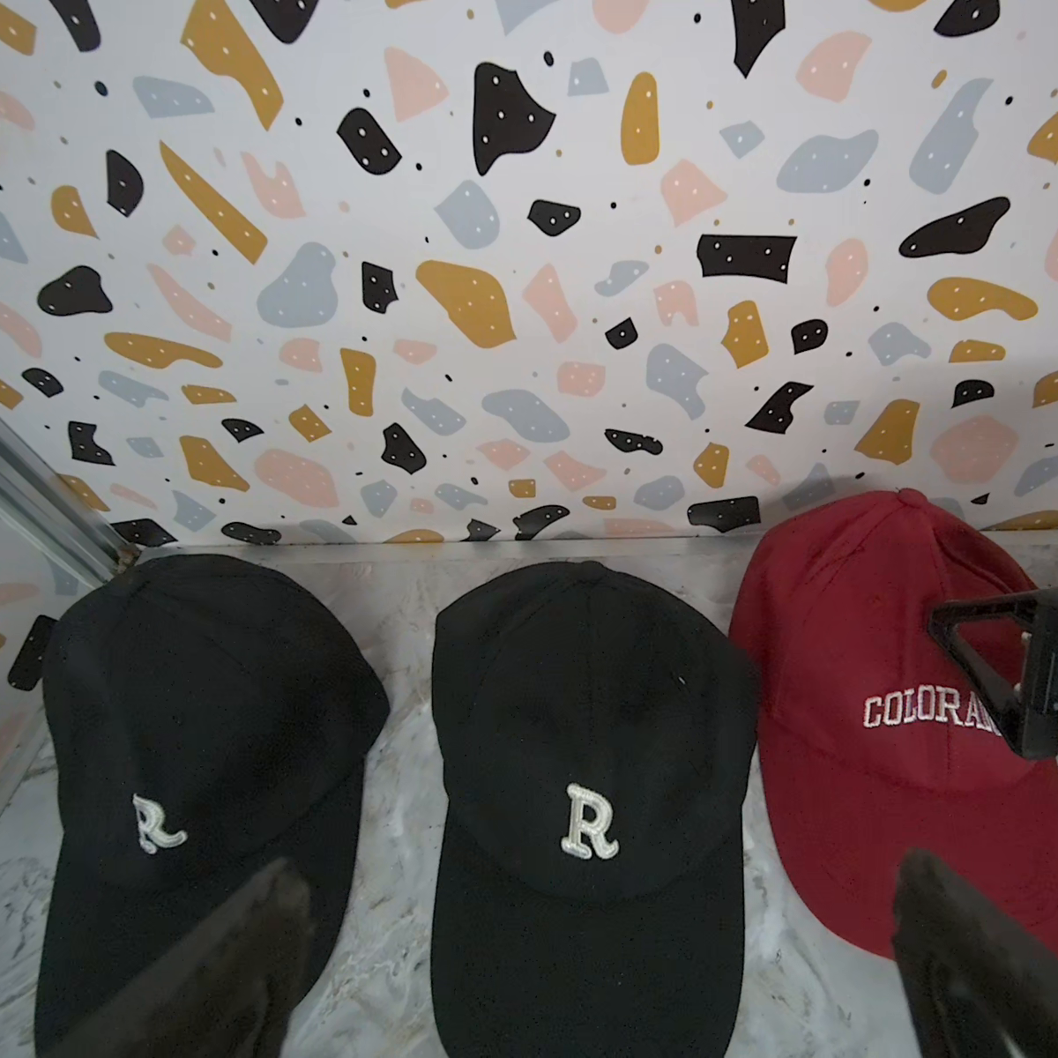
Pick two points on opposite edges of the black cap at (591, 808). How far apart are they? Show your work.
Real size ≈ 16.3 cm
Endpoints: (446, 808), (741, 810)
Size in pixels = √((741 − 446)² + (810 − 808)²) = 295 px
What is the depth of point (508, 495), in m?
0.46
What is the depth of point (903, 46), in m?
0.25
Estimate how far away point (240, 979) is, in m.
0.08
